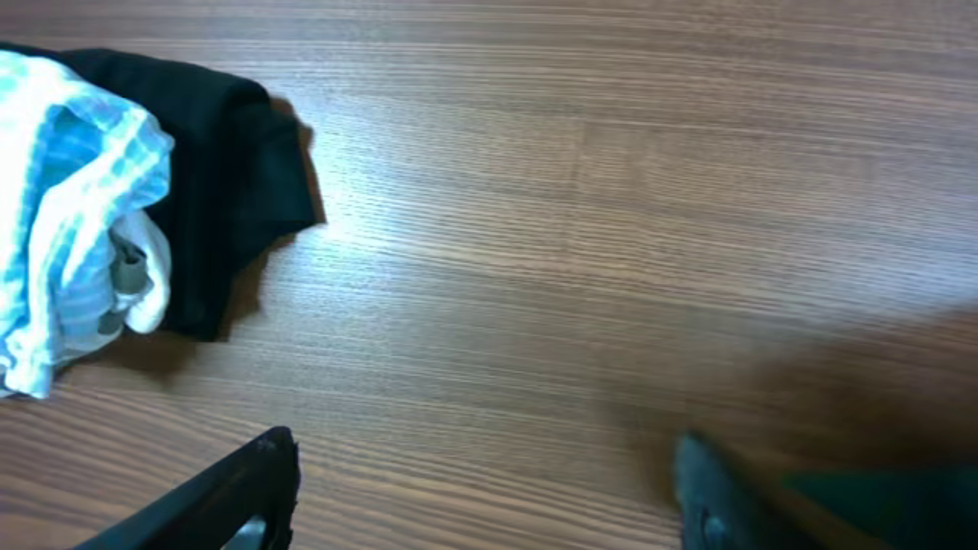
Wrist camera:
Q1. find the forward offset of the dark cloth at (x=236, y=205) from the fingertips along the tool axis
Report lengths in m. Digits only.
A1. 0.205

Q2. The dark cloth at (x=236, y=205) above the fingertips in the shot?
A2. yes

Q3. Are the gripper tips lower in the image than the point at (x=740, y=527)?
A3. no

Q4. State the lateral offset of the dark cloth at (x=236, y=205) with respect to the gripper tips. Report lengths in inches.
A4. left 5.8

